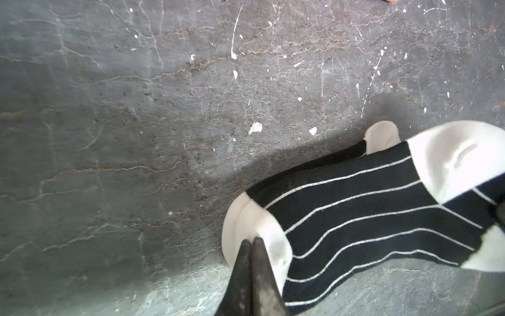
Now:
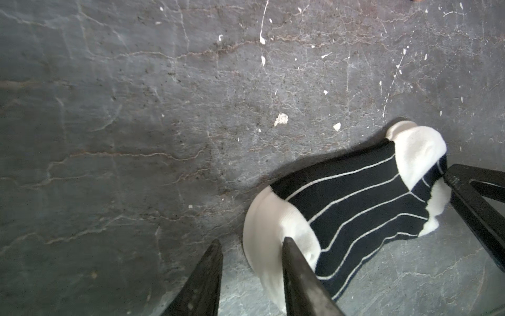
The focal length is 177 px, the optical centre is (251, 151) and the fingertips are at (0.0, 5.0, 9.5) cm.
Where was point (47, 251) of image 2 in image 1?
[42, 257]
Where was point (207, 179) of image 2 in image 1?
[185, 187]
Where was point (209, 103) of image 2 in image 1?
[184, 117]
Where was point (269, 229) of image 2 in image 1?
[248, 234]
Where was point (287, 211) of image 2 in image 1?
[265, 220]
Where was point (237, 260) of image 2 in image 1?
[217, 261]
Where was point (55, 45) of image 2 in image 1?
[42, 78]
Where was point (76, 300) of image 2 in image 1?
[70, 299]
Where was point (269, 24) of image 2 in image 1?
[240, 39]
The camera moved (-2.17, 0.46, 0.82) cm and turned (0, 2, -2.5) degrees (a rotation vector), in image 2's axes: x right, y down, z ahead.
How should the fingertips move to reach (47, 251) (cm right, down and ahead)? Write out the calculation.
In image 1: (42, 257)
Lens distortion: small
With the camera's turn undone = (42, 257) rotated by (0, -2, 2.5) degrees = (22, 252)
Shift in x = 22 − 47 = -25 px
Pixels from centre = 22 − 251 = -229 px
Depth = (focal length × move right − pixels from centre × move ahead) ÷ shift = (177 × (-2.17) − (-229) × 0.82) ÷ (-25) = (-384.09 − (-187.78)) ÷ (-25) = -196.31 ÷ (-25) = 7.9 cm
Right of the camera ≈ -9.2 cm
Down from the camera ≈ 4.2 cm
Offset = (right, down, depth) − fingertips = (-9.2, 4.2, 7.9) − (0.0, 5.0, 9.5) = (-9.2, -0.8, -1.6) cm
Is that point where the fingertips would close? no
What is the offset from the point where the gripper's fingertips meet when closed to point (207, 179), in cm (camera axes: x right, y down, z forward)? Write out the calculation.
In image 1: (185, 187)
Lens distortion: small
With the camera's turn undone = (185, 187) rotated by (0, -2, 2.5) degrees = (176, 184)
Shift in x = 176 − 207 = -31 px
Pixels from centre = 176 − 251 = -75 px
Depth = (focal length × move right − pixels from centre × move ahead) ÷ shift = (177 × (-2.17) − (-75) × 0.82) ÷ (-31) = (-384.09 − (-61.5)) ÷ (-31) = -322.59 ÷ (-31) = 10.4 cm
Right of the camera = (x − centre x) × depth ÷ focal length = (207 − 251) × 10.4 ÷ 177 = -2.6 cm
Down from the camera = (y − centre y) × depth ÷ focal length = (179 − 151) × 10.4 ÷ 177 = 1.6 cm
Offset = (right, down, depth) − fingertips = (-2.6, 1.6, 10.4) − (0.0, 5.0, 9.5) = (-2.6, -3.4, 0.9) cm
Is that point where the fingertips would close? no
